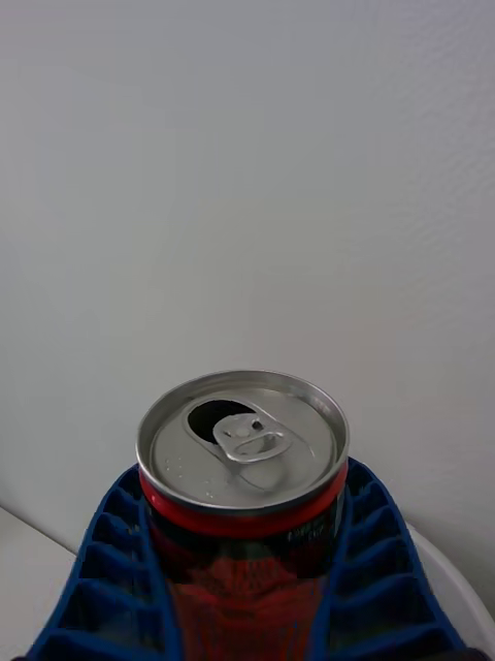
The range from the camera to pixel (x=80, y=246) is 304 mm.
The range from the camera to pixel (x=97, y=307) is 321 mm.
The range from the camera to pixel (x=394, y=436) is 233 mm.
The range from the camera to pixel (x=15, y=418) is 483 mm.
The range from the camera to pixel (x=88, y=331) is 339 mm.
